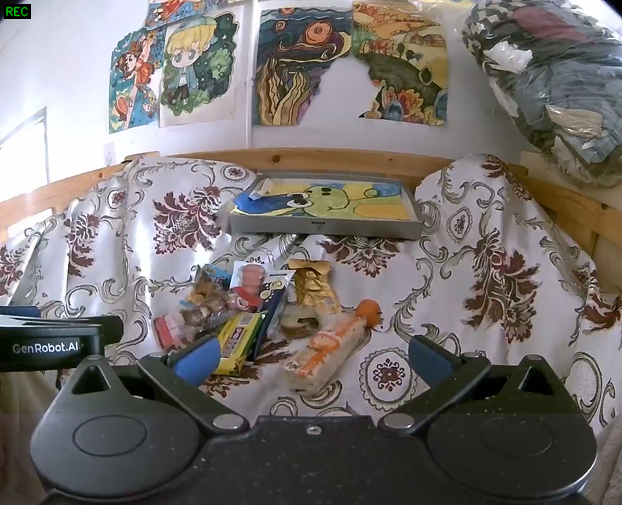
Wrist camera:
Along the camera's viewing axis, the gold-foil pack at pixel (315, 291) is 0.425 m out.
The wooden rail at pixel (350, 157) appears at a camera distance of 0.672 m.
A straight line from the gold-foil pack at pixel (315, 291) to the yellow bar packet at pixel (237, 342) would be 0.148 m long.
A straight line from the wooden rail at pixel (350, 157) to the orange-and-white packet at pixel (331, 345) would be 0.521 m long.
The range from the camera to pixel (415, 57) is 0.590 m.
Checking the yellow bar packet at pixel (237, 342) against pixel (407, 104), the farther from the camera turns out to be pixel (407, 104).
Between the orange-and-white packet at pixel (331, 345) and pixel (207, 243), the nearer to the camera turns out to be the orange-and-white packet at pixel (331, 345).
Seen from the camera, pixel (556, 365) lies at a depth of 0.203 m.
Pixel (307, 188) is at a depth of 0.694 m.
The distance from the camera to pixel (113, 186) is 0.513 m.
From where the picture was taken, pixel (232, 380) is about 0.273 m away.
